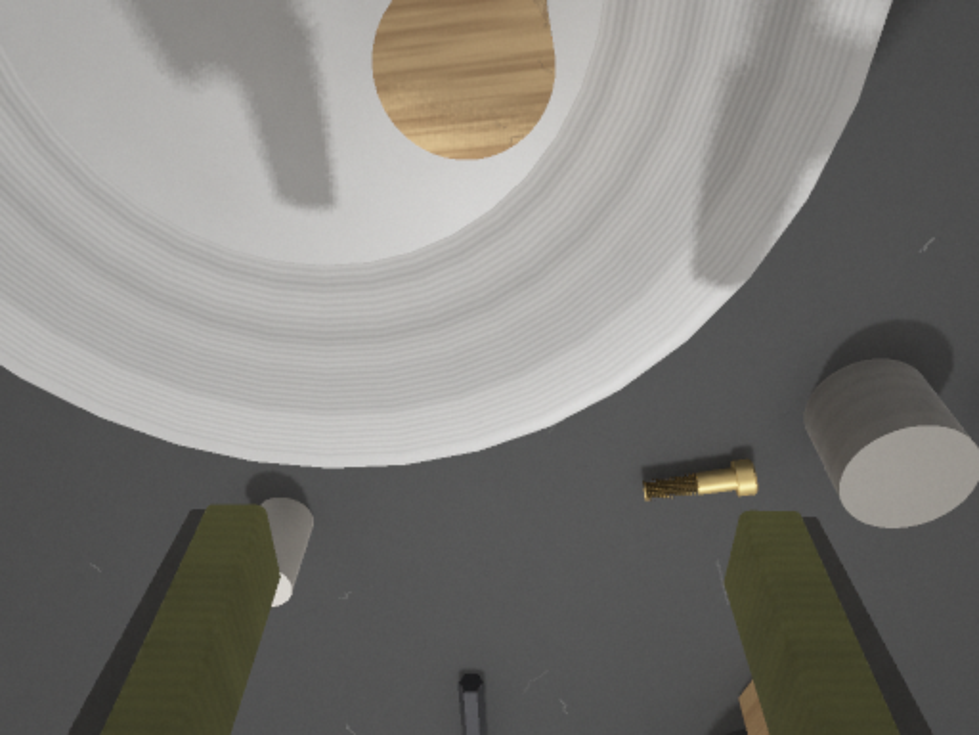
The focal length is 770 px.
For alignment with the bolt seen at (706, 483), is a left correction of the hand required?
Nope.

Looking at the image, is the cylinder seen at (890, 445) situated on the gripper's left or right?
Right.

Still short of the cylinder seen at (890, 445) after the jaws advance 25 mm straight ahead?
Yep.

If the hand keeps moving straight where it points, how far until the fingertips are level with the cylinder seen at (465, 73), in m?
0.027 m.

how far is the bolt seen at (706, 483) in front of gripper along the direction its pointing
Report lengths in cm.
6.9 cm.

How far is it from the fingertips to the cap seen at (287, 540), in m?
0.107 m.

